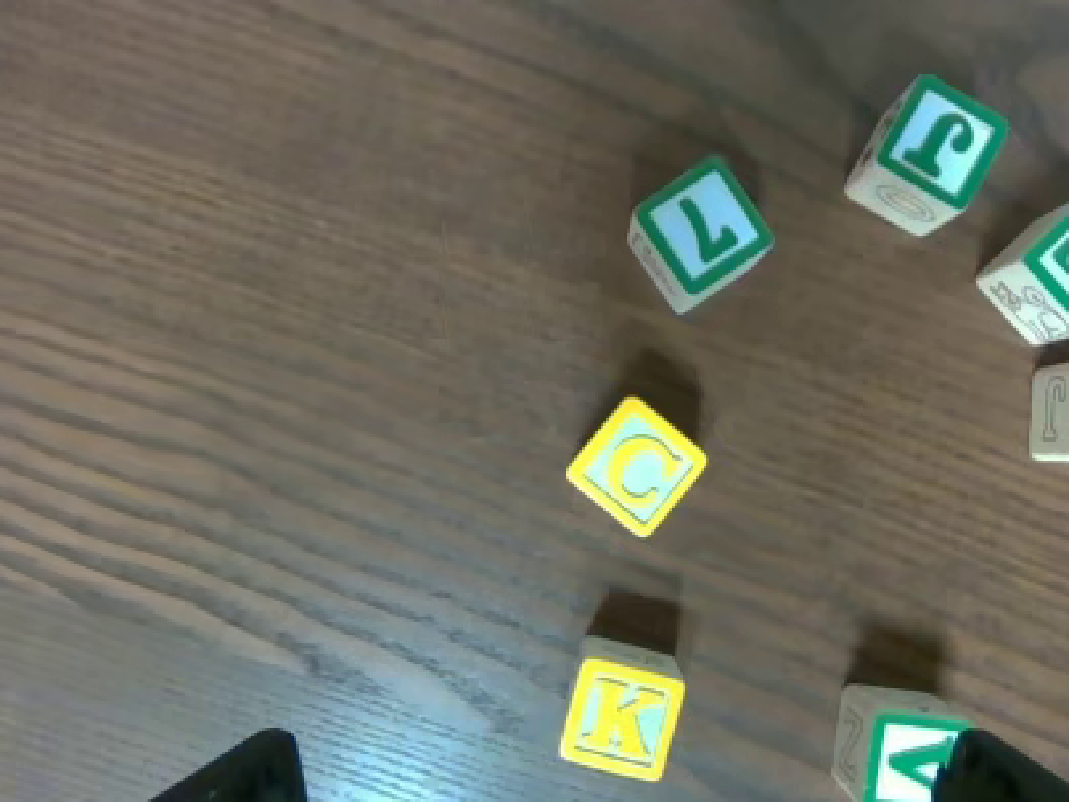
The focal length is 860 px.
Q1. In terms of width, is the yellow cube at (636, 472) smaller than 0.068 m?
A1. Yes.

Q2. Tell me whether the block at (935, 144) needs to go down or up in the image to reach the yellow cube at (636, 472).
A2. down

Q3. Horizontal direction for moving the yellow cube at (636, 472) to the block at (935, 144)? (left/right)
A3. right

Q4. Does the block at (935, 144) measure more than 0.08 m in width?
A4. No.

